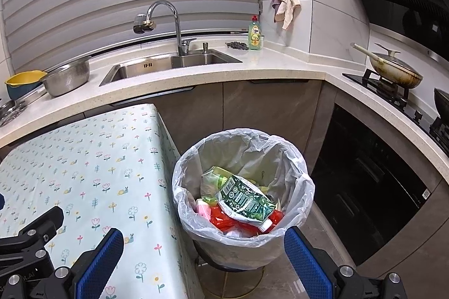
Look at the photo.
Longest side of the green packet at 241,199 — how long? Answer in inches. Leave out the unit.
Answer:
4.4
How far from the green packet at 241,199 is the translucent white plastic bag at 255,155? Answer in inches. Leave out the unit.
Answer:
4.4
